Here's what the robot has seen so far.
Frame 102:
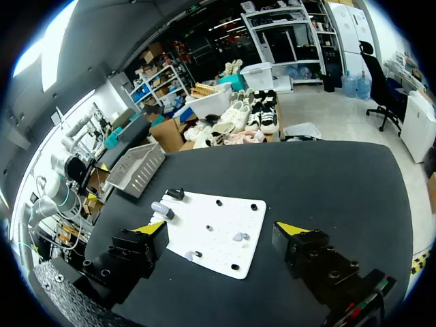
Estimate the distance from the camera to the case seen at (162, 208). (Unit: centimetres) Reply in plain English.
The camera is 32.0 cm from the case seen at (162, 208).
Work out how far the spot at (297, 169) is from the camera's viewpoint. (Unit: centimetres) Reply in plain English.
About 29.6 cm from the camera.
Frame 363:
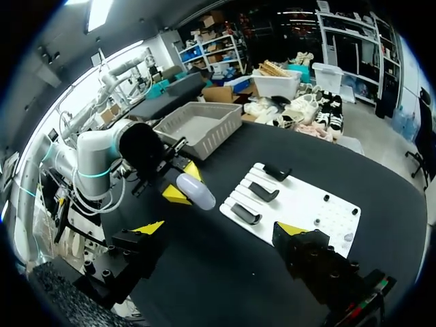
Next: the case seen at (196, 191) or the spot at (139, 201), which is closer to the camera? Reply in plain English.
The case seen at (196, 191), it seems.
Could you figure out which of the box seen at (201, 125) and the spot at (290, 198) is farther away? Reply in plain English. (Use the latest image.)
Farther: the box seen at (201, 125)
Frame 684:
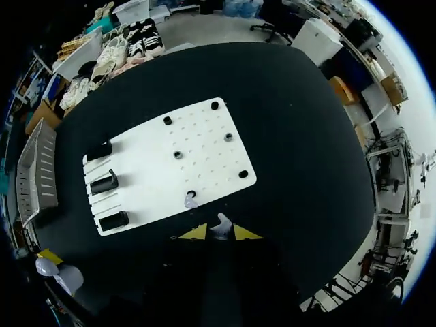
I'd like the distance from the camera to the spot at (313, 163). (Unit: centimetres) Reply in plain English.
That's 24.2 cm.
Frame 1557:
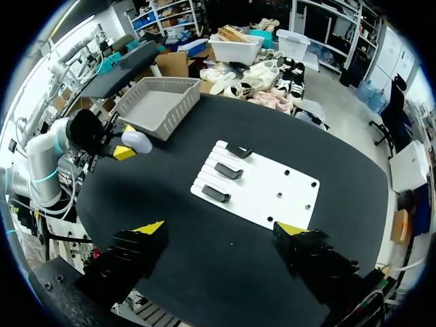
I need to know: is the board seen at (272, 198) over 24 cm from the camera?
yes
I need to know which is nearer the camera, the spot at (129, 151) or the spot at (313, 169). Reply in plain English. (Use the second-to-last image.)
I'd say the spot at (129, 151).
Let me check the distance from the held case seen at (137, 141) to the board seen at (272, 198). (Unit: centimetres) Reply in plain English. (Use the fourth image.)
Estimated: 29.8 cm.
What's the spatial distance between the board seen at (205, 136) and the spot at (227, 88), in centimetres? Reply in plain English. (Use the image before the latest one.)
Straight line: 11.5 cm.
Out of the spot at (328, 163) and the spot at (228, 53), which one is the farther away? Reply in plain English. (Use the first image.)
The spot at (228, 53) is farther.
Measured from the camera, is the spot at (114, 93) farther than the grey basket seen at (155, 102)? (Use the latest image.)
yes
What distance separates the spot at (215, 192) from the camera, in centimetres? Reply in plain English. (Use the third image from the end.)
About 36.1 cm from the camera.
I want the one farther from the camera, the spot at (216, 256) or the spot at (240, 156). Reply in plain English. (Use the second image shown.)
The spot at (240, 156) is further away.
